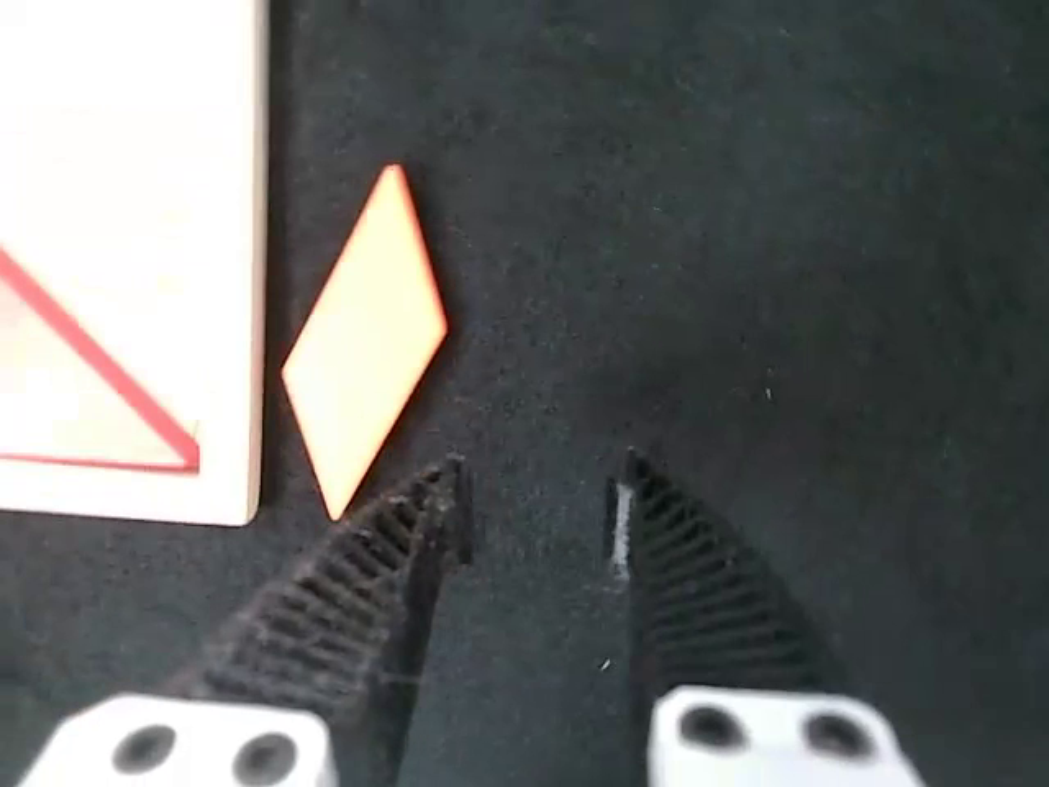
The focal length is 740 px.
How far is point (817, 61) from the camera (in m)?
0.157
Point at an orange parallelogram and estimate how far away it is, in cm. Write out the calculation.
Location: (364, 336)
Opposite edges: (310, 314), (424, 371)
Span in the image = √((424 − 310)² + (371 − 314)²) = 127 px
Real span ≈ 2.7 cm
Depth = focal length × real span / span in the image = 740 × 2.7 / 127 = 15.7 cm
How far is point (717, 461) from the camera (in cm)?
17.0
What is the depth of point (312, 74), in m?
0.152
